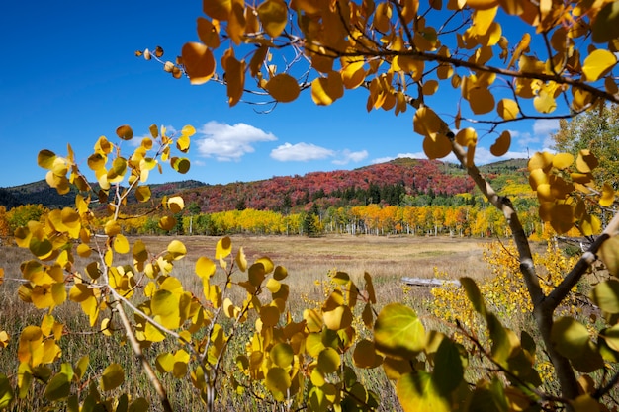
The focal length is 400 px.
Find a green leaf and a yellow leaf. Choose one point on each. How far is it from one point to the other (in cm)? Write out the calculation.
Green leaf: pixel (398, 332), depth ≈ 35.5 cm
Yellow leaf: pixel (233, 76), depth ≈ 35.2 cm
Offset in the image plane ≈ 27.0 cm
Depth offset = 35.5 - 35.2 = 0.3 cm
Total distance = √(offset in the image plane² + depth offset²) = √(27.0² + 0.3²) = 27.0 cm
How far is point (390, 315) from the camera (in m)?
0.356
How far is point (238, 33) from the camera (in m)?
0.348
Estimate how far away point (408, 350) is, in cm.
35.4
